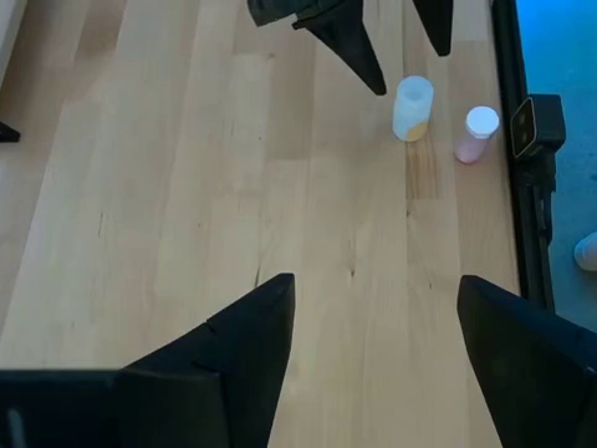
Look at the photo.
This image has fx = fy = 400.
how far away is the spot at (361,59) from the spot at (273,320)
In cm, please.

I'd say 23.8 centimeters.

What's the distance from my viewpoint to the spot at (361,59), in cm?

27.7 centimeters or so.

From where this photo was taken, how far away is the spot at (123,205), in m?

Estimated at 0.423 meters.

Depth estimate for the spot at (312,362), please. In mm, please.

343 millimeters or so.

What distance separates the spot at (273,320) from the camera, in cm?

8.6 centimeters from the camera.

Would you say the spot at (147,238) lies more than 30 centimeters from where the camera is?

Yes

